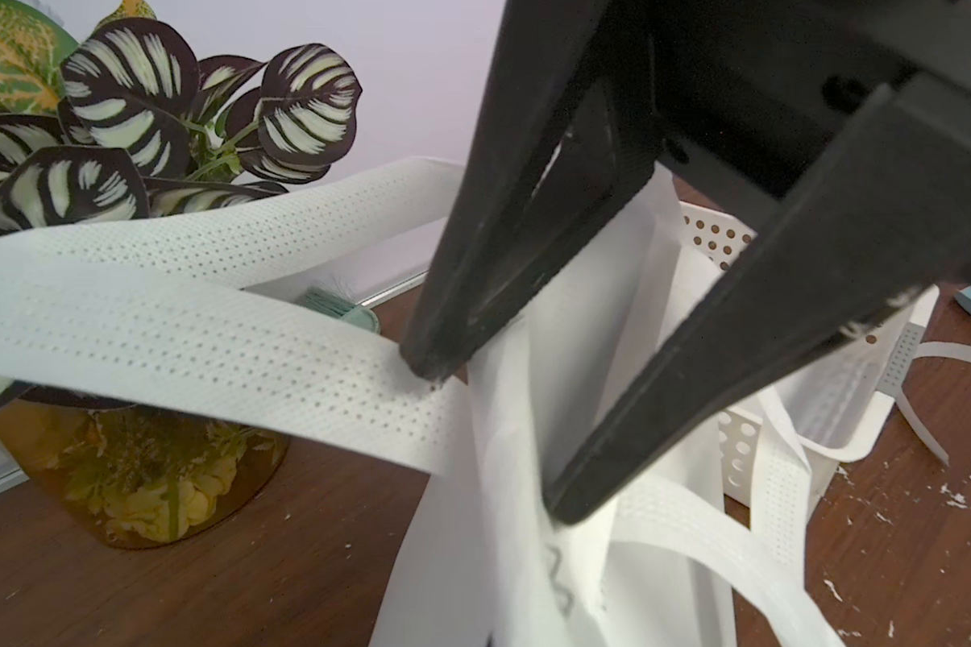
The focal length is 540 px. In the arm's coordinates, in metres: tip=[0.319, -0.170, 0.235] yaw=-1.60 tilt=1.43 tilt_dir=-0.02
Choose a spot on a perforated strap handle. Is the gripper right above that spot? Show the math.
Perforated strap handle: pixel (166, 330)
Where the gripper would land: (539, 620)
Error right in the image ~ -0.063 m
Error up in the image ~ 0.027 m
Image right, in the arm's axes = (cos(yaw), sin(yaw)) = (cos(-1.60), sin(-1.60)) = (-0.029, -1.000)
Image up, in the arm's axes = (-sin(yaw), cos(yaw)) = (1.000, -0.029)
Move = error right * image right + error up * image up = -0.063 * (-0.029, -1.000) + 0.027 * (1.000, -0.029) = (0.029, 0.062) m
Target = tip + move = (0.319, -0.170) + (0.029, 0.062) = (0.348, -0.108) m
Distance to move = sqrt(0.029**2 + 0.062**2) = 0.068 m
Lined up (within 0.02 m)? 0.068 >= 0.02, so no
